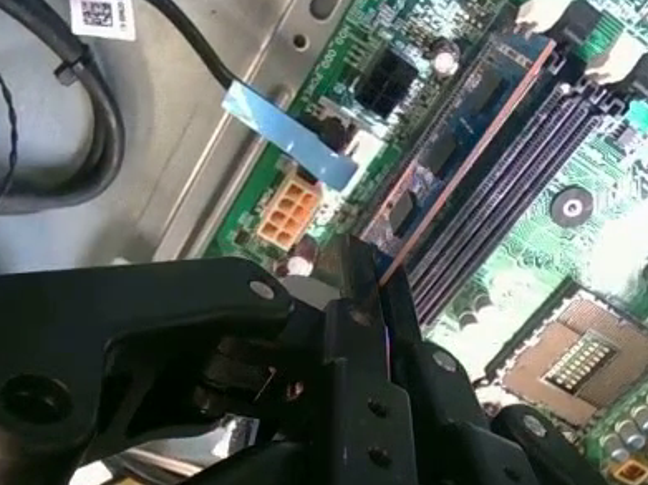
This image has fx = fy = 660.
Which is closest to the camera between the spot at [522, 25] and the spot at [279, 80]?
the spot at [522, 25]

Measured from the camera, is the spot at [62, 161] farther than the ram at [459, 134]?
yes

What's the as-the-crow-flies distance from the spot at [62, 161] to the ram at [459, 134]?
11.4 cm

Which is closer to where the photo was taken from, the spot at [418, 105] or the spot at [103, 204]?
the spot at [418, 105]

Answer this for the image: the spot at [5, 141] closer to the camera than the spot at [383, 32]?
no

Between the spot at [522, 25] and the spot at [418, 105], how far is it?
3.1 cm

